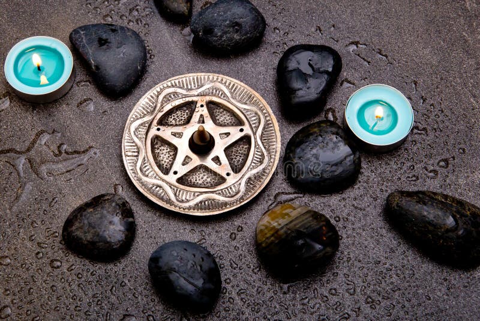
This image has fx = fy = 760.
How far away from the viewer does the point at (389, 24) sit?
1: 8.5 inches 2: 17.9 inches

2

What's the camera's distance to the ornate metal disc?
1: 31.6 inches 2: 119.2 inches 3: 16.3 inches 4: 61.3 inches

3

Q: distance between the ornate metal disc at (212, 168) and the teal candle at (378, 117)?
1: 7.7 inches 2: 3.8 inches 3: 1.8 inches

2

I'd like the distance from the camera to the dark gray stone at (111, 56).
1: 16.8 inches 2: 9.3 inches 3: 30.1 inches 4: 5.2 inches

1

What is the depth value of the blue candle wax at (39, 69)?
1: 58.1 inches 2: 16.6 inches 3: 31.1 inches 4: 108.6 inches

2

